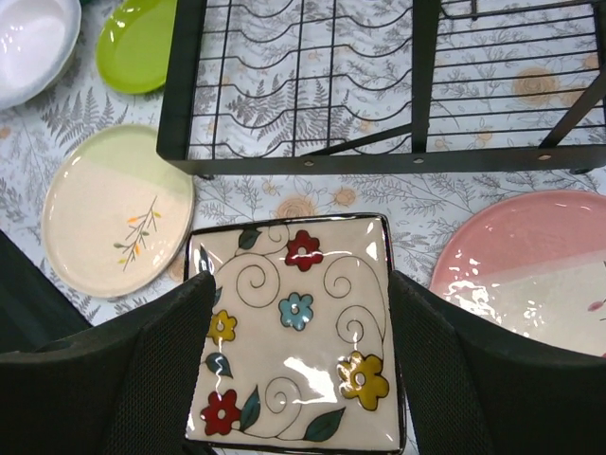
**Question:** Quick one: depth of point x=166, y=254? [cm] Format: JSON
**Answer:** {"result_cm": 40.9}

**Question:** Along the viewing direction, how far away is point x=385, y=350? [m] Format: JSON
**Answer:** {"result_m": 0.326}

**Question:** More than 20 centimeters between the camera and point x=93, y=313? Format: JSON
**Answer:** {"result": true}

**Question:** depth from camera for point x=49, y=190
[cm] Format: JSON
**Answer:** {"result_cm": 46.8}

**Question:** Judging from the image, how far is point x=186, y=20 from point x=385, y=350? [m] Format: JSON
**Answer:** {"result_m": 0.404}

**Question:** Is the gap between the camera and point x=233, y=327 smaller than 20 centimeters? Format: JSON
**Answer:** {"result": false}

